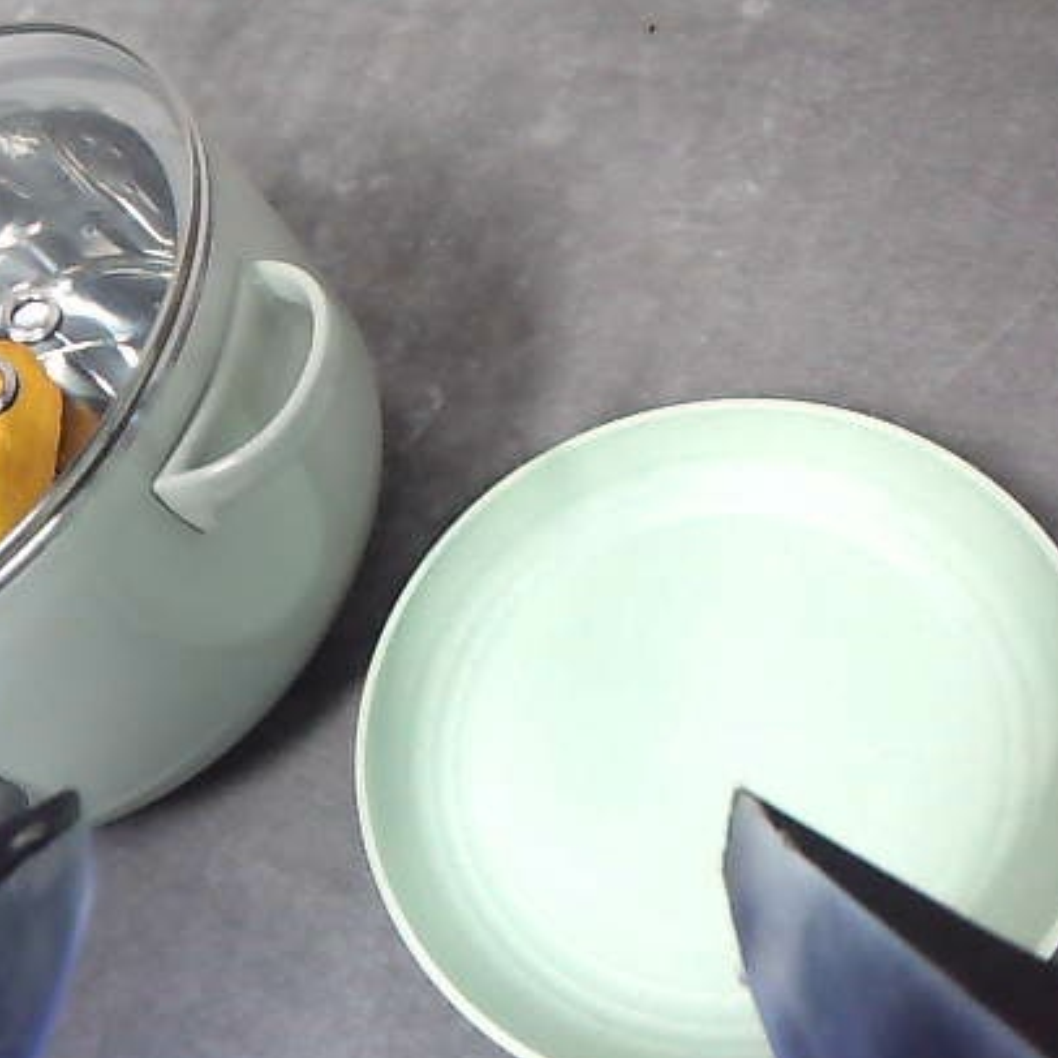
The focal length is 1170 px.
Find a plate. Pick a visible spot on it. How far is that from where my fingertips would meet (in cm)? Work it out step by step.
Where the fingertips would meet: at (408, 820), depth ≈ 13.4 cm
Plate: at (780, 598), depth ≈ 34.5 cm
Forward = object depth − fingertip depth = 34.5 − 13.4 = 21.1 cm
Right of the fingertips ≈ 10.9 cm
Down from the fingertips ≈ -2.5 cm
Distance = √(forward² + right² + down²) = √(21.1² + 10.9² + (-2.5)²) = 23.9 cm
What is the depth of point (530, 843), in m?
0.344
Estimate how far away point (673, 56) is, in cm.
46.7
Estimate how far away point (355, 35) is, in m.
0.555
